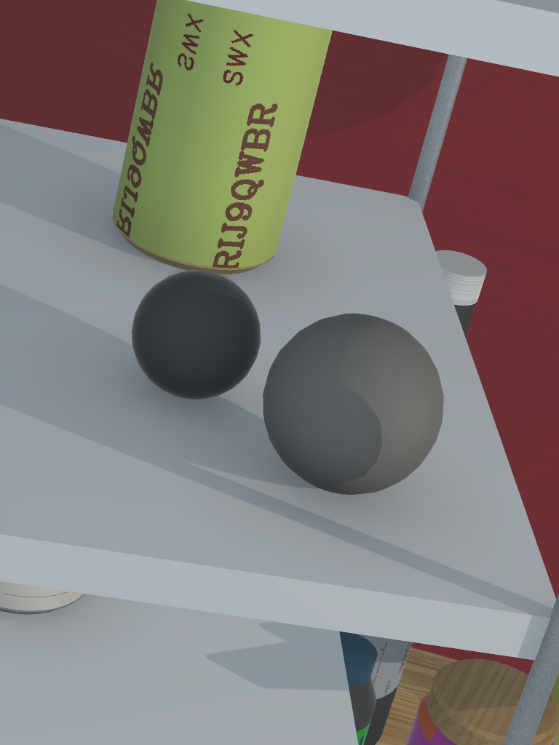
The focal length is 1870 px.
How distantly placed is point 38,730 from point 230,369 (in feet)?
0.684

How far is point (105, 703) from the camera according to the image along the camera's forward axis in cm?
75.9

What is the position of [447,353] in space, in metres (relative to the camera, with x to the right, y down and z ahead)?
(0.063, -0.007, 0.701)

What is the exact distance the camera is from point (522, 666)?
1.349m

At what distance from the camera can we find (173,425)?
1.986 ft

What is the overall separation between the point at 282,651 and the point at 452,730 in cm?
11.1

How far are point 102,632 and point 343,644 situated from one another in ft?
0.771

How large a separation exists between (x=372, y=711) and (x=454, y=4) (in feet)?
2.005

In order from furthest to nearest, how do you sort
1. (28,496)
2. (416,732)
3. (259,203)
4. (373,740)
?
(373,740)
(416,732)
(259,203)
(28,496)

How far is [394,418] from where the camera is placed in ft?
1.837

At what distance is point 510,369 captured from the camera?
1.249 meters

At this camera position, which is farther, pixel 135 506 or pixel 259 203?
pixel 259 203

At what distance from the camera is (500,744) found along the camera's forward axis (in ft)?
2.862

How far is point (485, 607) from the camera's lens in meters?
0.553

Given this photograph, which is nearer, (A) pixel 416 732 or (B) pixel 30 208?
(B) pixel 30 208

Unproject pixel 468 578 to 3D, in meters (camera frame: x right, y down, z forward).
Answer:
(0.057, 0.062, 0.566)

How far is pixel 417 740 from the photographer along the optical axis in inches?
35.43

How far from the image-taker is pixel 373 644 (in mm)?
1041

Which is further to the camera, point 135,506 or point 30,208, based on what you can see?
point 30,208

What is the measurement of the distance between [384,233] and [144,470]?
0.247 meters

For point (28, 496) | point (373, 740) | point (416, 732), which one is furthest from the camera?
point (373, 740)

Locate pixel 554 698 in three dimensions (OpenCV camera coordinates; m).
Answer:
(0.164, 0.195, 1.116)

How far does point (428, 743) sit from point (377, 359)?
37.8 centimetres
